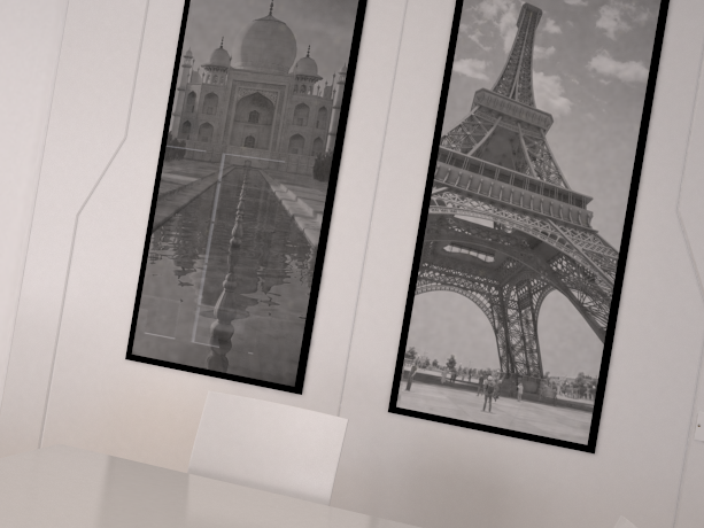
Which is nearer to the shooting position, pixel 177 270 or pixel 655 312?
pixel 655 312

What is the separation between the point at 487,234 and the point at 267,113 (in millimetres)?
1029

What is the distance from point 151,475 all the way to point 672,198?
7.17 ft

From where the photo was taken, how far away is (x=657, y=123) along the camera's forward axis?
12.7ft

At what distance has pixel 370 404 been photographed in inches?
159

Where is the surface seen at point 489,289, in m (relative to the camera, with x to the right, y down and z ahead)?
(0.53, 0.10, 3.96)

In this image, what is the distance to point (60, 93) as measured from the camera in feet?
14.4

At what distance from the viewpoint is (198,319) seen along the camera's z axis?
420 centimetres

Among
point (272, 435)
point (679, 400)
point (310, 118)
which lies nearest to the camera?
point (272, 435)

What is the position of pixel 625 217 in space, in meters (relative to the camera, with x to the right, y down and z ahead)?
(1.01, -0.17, 3.88)

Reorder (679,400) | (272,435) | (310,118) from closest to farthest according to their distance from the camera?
1. (272,435)
2. (679,400)
3. (310,118)

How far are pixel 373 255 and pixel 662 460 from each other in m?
1.31

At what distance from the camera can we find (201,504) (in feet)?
8.66

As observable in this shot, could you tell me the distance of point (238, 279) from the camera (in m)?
4.17

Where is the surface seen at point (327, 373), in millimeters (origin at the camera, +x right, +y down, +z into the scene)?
(-98, 440, 4092)

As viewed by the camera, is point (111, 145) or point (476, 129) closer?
point (476, 129)

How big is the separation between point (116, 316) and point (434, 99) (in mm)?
1609

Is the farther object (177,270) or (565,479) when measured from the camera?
(177,270)

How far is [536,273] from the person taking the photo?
392cm

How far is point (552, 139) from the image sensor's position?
394 cm

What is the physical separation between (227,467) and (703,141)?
210 cm

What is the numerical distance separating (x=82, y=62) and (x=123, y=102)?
276 mm

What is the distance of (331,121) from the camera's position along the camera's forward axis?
4123mm
